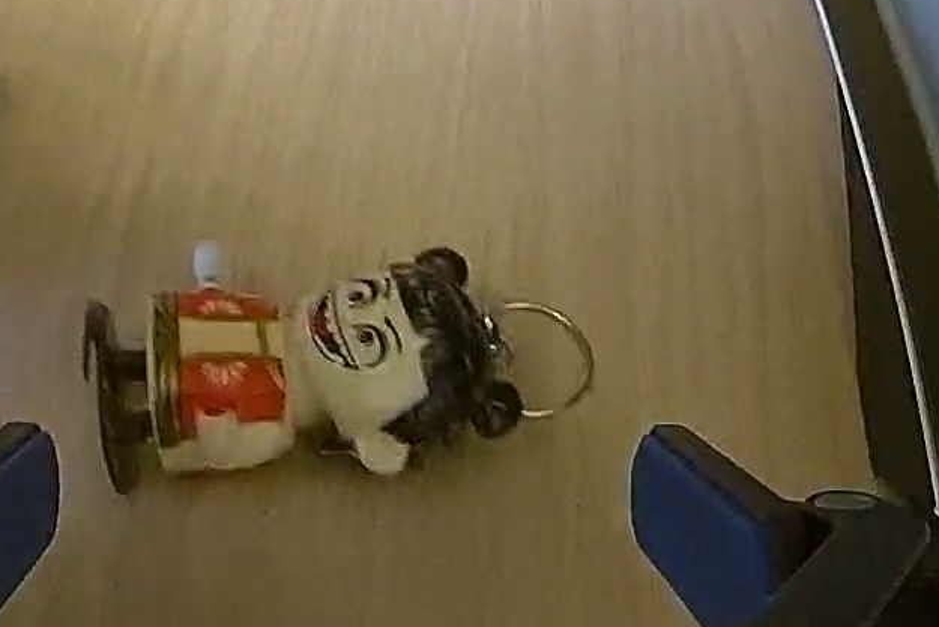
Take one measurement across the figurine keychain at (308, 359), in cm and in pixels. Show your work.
True span: about 9.0 cm
Edge pixels: (86, 373), (590, 343)
Apparent span = sqrt((590 - 86)^2 + (373 - 343)^2) = 505 px
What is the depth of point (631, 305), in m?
0.210
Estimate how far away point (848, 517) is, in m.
0.088
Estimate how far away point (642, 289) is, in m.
0.212
